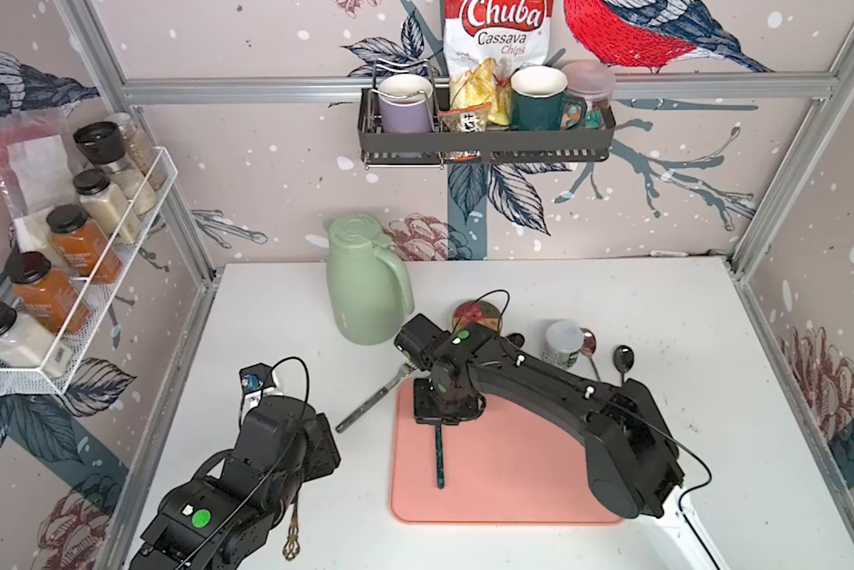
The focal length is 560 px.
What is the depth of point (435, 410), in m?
0.862
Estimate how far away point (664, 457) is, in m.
0.615
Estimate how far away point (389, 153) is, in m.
0.912
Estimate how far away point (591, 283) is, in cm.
121.7
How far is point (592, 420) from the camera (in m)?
0.592
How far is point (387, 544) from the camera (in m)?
0.858
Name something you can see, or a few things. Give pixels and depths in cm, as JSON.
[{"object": "clear plastic bag", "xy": [37, 158], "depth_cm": 71.5}, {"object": "green thermos jug", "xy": [368, 279], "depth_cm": 96.7}, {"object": "small snack packet", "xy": [475, 118], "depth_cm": 85.9}, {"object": "beige spice jar", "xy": [104, 202], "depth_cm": 77.1}, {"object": "pink lidded plastic container", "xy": [595, 81], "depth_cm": 86.1}, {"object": "dark green mug", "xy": [541, 97], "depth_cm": 80.9}]
